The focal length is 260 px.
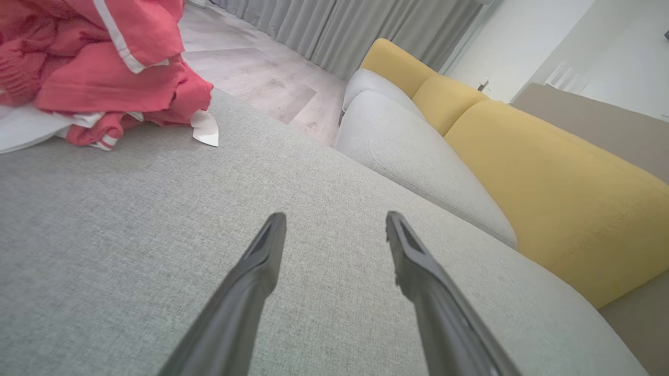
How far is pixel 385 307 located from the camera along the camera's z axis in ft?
0.712

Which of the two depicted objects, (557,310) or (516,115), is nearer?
(557,310)

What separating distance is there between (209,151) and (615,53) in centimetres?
229.4

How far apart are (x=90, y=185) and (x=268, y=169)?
0.493ft

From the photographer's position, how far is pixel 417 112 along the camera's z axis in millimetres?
1727

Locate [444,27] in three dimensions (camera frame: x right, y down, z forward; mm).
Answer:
(1359, -2145, 3106)

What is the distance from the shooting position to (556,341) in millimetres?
307

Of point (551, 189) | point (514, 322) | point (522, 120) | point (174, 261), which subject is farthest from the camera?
point (522, 120)

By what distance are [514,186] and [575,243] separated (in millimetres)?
306

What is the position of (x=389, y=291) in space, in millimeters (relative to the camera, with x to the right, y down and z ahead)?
(49, 84, 232)

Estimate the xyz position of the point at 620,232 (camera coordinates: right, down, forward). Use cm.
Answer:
(71.7, 8.2, 60.5)

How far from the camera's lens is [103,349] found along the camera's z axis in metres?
0.120

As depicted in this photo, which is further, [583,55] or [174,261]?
[583,55]

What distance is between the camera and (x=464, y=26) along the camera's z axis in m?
3.083

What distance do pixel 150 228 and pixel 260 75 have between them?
1921mm

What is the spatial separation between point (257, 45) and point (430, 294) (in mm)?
3035

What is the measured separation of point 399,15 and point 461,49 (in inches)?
33.92

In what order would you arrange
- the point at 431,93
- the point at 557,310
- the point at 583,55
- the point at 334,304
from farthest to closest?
the point at 431,93
the point at 583,55
the point at 557,310
the point at 334,304

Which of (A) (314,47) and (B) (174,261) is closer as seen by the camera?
(B) (174,261)

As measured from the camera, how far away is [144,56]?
184 mm

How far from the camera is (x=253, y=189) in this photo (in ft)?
0.807

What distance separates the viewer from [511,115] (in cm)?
117.9

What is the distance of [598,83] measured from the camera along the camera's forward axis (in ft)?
4.708
